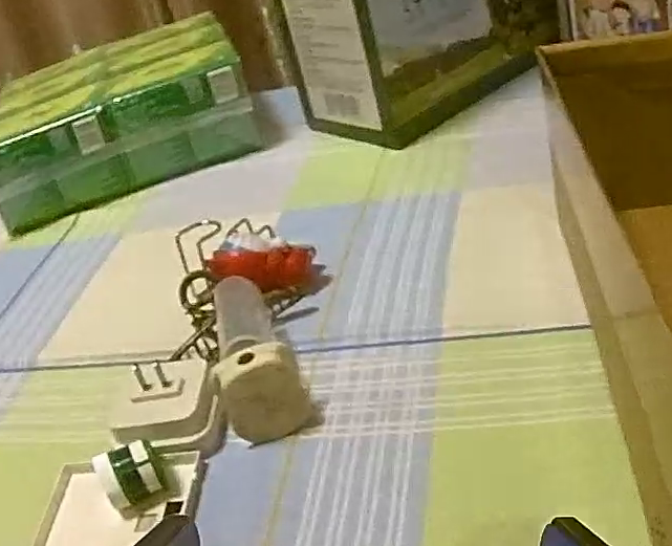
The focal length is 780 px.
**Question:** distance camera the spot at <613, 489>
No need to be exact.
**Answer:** Close to 34 centimetres.

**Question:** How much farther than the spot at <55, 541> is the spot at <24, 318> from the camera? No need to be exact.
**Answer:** 21 centimetres, approximately.

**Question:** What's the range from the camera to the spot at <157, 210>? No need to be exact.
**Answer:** The depth is 70 centimetres.

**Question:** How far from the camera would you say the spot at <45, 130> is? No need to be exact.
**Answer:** The spot at <45, 130> sits about 68 centimetres away.

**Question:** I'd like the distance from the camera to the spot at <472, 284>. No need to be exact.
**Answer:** The depth is 50 centimetres.

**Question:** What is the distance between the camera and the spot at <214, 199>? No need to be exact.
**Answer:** 69 centimetres from the camera.

